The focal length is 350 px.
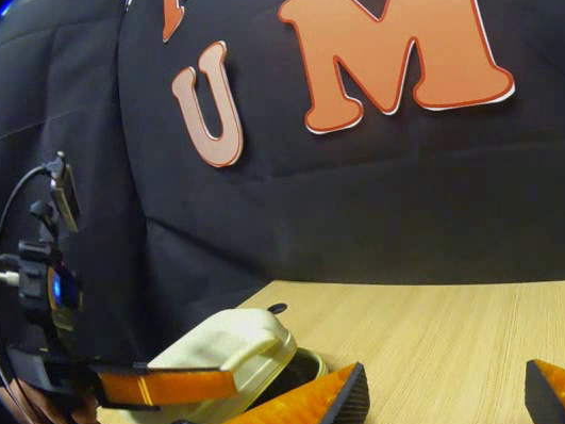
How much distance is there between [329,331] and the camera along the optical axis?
62.2 centimetres

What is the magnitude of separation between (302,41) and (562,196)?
538 millimetres

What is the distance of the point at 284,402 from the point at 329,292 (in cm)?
67.5

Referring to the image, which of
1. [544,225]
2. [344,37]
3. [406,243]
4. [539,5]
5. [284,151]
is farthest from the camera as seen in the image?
[284,151]

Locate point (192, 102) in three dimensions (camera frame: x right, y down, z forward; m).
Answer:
(-0.259, -0.301, 0.827)

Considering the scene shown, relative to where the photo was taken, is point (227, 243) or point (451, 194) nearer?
point (451, 194)

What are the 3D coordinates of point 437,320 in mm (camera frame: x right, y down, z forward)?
(253, 215, 516)

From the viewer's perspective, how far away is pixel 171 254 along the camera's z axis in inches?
41.77

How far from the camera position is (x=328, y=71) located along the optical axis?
545 millimetres

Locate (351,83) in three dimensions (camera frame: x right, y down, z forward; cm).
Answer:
(9.8, -24.0, 52.6)

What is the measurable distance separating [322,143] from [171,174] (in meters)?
0.556

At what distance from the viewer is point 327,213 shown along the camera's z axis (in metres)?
0.691

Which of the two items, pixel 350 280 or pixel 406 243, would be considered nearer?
pixel 406 243

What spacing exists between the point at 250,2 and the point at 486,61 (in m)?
0.523

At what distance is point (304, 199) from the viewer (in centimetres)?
71.0

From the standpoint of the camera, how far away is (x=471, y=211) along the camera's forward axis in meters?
0.489

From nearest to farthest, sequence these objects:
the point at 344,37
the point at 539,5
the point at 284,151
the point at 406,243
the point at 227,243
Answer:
the point at 539,5
the point at 344,37
the point at 406,243
the point at 284,151
the point at 227,243

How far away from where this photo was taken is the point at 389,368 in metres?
0.458

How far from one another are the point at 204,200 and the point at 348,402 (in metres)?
0.860

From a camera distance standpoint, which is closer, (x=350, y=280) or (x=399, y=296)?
(x=399, y=296)

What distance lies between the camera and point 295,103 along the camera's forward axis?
2.039 feet

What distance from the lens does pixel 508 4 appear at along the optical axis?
0.316 meters

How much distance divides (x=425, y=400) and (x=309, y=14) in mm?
720
